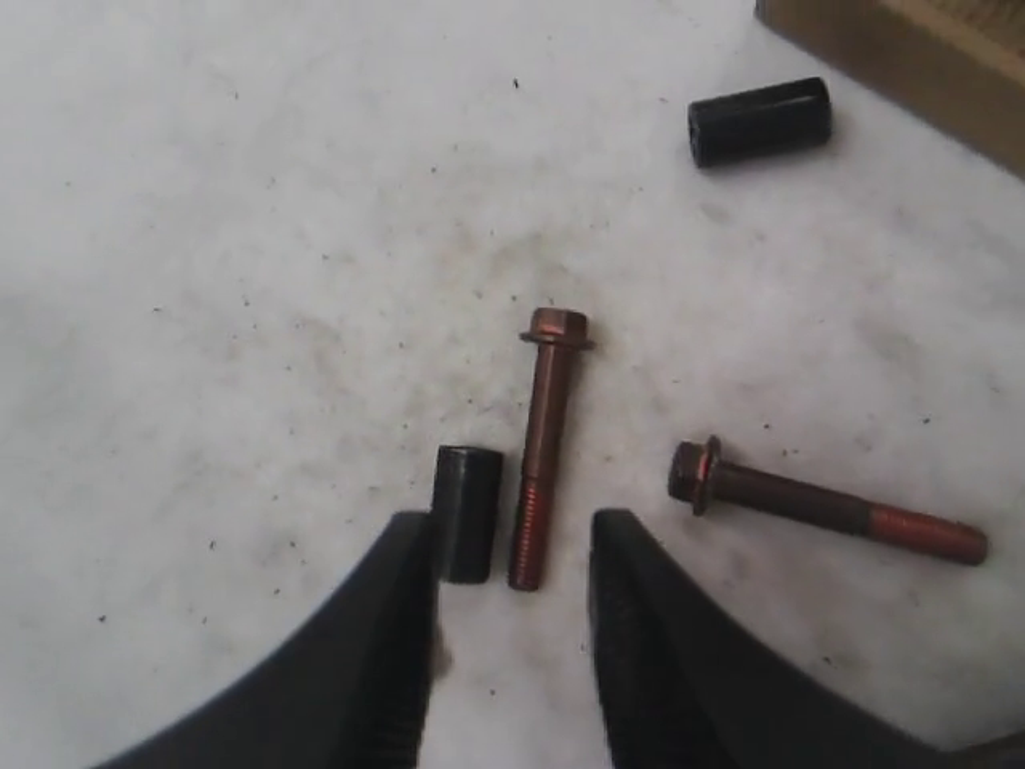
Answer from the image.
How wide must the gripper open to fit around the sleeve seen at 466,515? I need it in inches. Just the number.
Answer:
0.7
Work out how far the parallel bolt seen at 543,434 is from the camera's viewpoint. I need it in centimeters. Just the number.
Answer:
20.7
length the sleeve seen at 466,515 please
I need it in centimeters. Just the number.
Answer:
3.5
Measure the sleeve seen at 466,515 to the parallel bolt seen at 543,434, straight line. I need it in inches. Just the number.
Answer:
1.1
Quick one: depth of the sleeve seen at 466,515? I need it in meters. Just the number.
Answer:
0.203
